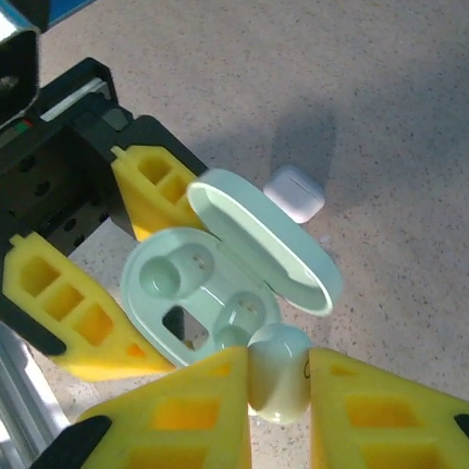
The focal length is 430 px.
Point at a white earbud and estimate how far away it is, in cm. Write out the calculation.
Pixel: (279, 355)
Edges: (279, 323), (279, 422)
Apparent size = 422 − 323 = 99 px
Physical size ≈ 2.1 cm
Distance = focal length × physical size ÷ apparent size = 430 × 2.1 ÷ 99 = 9.1 cm
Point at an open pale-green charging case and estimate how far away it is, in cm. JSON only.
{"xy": [196, 295], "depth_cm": 14.1}
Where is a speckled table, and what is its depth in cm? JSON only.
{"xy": [446, 110], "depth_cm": 46.8}
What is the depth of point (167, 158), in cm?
15.8
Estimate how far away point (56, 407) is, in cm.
37.6
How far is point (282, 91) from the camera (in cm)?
49.3
